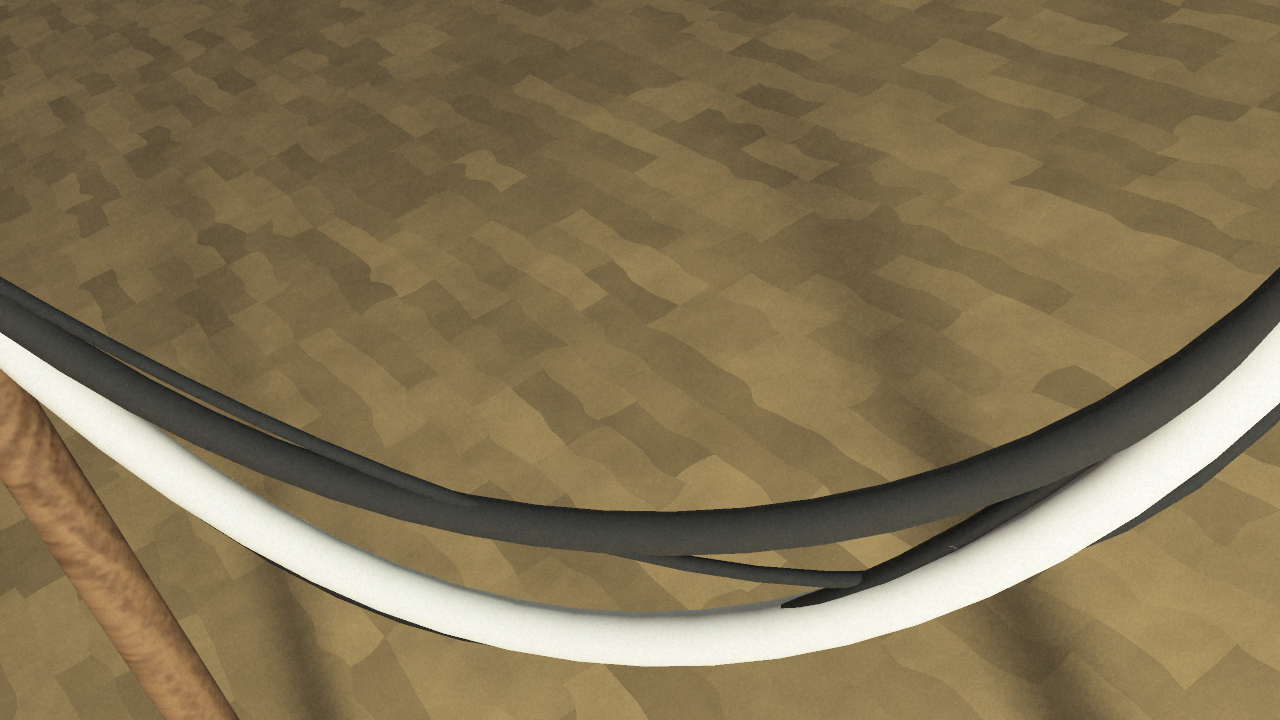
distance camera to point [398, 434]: 83.3 cm.
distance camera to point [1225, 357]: 20.9 cm.
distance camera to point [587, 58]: 122.3 cm.
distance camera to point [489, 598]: 32.6 cm.
